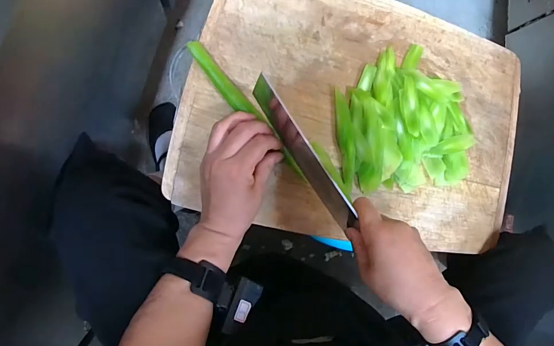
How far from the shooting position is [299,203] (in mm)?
432

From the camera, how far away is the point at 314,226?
437 mm

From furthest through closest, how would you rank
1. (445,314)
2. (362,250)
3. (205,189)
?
1. (205,189)
2. (362,250)
3. (445,314)

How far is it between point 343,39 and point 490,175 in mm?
302

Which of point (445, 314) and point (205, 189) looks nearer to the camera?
point (445, 314)

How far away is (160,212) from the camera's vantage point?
39.5 cm

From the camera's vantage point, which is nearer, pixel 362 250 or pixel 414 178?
pixel 362 250

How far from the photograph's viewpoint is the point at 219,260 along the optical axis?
352 mm

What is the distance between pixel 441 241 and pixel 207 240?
1.049 feet

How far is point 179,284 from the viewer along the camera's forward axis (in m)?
0.330

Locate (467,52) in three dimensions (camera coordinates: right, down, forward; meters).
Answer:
(0.285, -0.181, 0.455)

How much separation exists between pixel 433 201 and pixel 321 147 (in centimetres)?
17.7

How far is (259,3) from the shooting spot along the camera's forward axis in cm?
41.7

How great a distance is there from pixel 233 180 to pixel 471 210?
35.0 cm

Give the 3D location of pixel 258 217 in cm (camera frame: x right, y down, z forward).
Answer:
(-2.3, 5.4, 43.2)

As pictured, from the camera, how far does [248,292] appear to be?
0.371 m

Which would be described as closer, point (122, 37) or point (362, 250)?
point (362, 250)

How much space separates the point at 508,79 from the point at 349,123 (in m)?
0.297

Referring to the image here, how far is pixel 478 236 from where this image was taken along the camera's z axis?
1.533 ft

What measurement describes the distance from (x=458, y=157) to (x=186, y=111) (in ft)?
1.185

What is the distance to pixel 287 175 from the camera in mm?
428

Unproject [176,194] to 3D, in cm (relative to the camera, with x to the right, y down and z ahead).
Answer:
(-12.2, 2.8, 41.6)

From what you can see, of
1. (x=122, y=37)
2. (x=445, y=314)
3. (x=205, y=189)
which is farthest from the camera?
(x=122, y=37)
